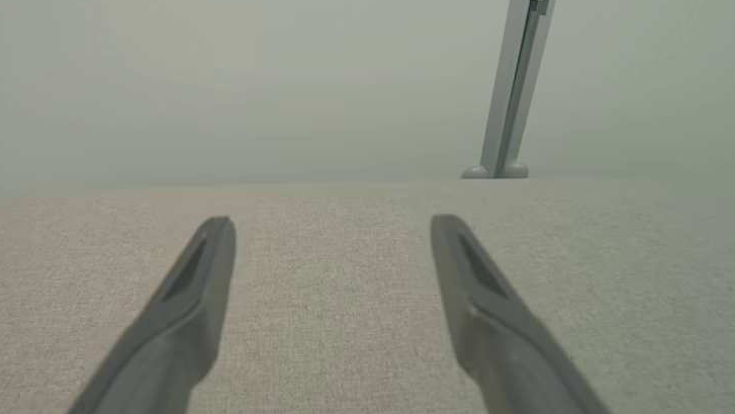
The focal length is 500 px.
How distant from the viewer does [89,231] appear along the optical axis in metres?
0.367

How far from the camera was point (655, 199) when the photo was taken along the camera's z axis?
446 millimetres

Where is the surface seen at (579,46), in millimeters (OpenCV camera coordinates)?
(306, -233, 721)

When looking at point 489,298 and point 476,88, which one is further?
point 476,88

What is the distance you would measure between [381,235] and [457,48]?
419 millimetres

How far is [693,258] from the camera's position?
35.9 centimetres

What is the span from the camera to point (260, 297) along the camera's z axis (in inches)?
11.87

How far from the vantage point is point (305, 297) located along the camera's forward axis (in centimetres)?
30.3

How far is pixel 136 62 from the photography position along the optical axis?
637 millimetres

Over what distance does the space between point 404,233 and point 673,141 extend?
0.668 metres

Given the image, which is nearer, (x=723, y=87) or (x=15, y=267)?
(x=15, y=267)

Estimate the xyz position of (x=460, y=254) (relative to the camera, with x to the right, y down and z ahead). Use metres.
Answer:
(0.017, 0.009, 0.093)

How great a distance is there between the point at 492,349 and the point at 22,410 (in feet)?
0.818

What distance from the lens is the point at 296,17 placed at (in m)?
0.638

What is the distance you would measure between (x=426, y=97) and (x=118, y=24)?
0.424 metres

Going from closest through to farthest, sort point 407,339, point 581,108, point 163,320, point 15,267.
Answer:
point 163,320
point 407,339
point 15,267
point 581,108

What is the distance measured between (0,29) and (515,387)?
756 millimetres

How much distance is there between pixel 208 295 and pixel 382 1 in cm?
63.2

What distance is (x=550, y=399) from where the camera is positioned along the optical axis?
6.6 cm

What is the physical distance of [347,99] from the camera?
2.312 ft

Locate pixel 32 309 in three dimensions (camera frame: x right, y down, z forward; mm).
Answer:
(-202, 62, 288)

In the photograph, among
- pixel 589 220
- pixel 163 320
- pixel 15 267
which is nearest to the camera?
pixel 163 320

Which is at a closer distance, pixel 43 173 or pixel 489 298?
pixel 489 298
